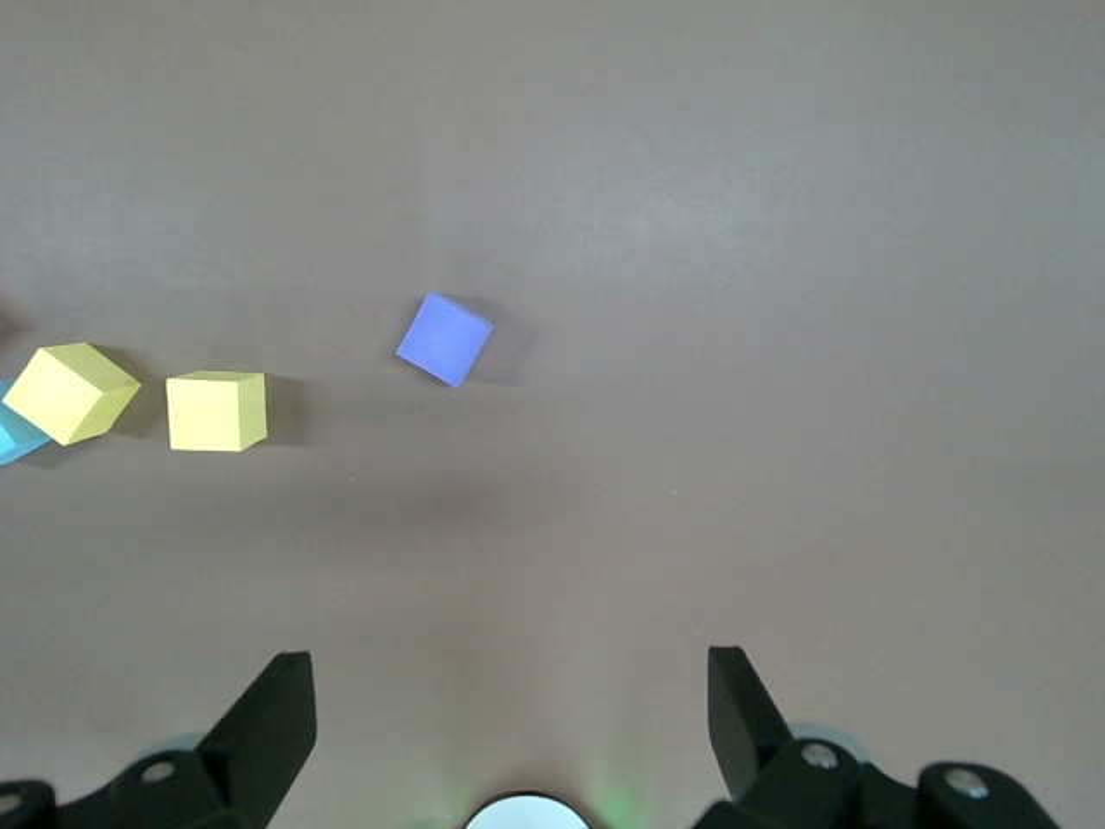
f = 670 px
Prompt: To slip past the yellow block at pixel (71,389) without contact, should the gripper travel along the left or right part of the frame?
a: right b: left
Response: a

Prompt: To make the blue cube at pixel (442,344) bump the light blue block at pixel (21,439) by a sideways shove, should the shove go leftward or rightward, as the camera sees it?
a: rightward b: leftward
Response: b

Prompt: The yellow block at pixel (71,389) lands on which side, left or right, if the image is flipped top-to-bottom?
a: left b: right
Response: a

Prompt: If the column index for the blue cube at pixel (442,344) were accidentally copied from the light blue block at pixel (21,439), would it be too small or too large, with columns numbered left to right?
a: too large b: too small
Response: b

